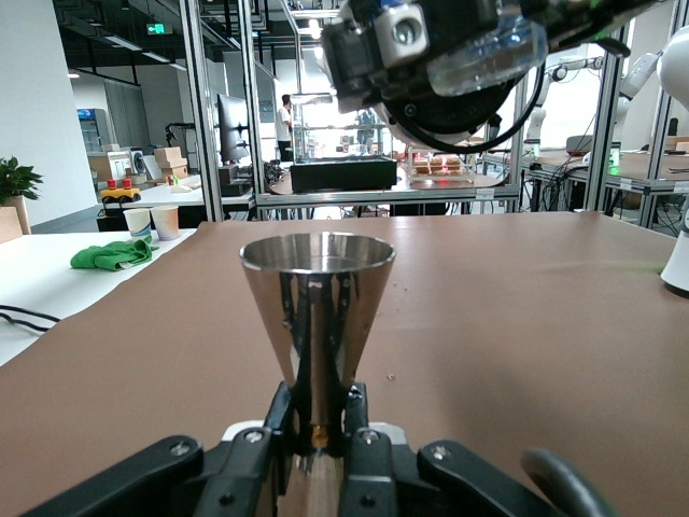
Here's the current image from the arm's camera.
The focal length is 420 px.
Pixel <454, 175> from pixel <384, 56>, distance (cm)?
197.3
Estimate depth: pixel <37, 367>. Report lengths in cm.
50.1
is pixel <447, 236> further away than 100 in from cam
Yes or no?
no
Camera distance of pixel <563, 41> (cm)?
24.4
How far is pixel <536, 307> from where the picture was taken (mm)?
620
